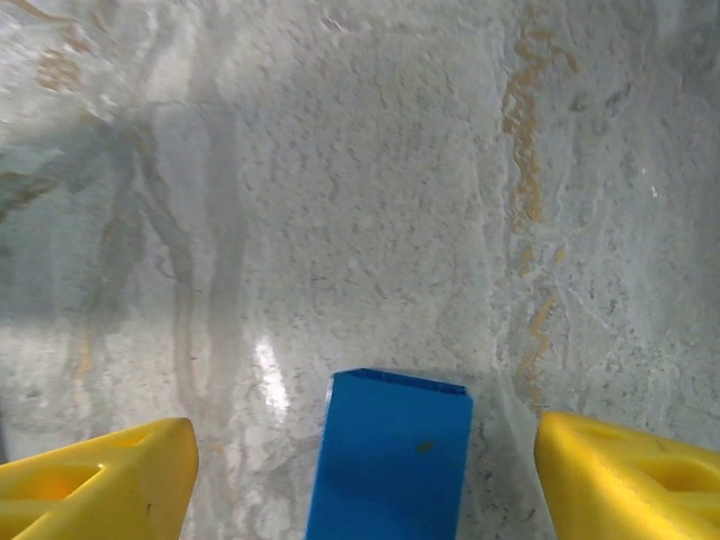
<question>How far away does the blue lego sit from the point where this was shot?</question>
<answer>Somewhere near 94 mm.</answer>
<question>Up or down, and how much, to bring the fingers in line with the blue lego in the wrist camera picture?</question>
<answer>About 5 mm down.</answer>
<question>Exercise: find the lateral displacement from the fingertips to the blue lego.</question>
<answer>5 mm right to line up with the blue lego.</answer>
